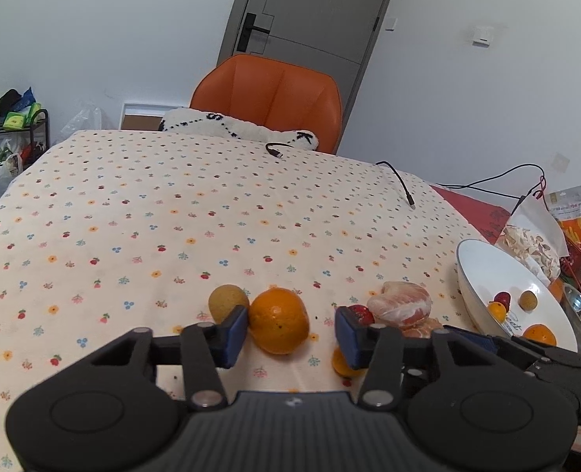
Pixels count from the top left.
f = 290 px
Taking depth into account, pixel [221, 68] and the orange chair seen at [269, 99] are 19.4 centimeters apart.
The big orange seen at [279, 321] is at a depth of 15.5 centimeters.
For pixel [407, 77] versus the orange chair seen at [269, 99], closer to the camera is the orange chair seen at [269, 99].
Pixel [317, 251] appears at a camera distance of 27.5 centimeters.
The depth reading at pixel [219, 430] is 4.8 centimeters.
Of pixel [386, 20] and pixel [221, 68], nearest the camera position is pixel [221, 68].
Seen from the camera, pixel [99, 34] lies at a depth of 103.6 centimeters.
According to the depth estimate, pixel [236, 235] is 26.2 centimeters from the camera.
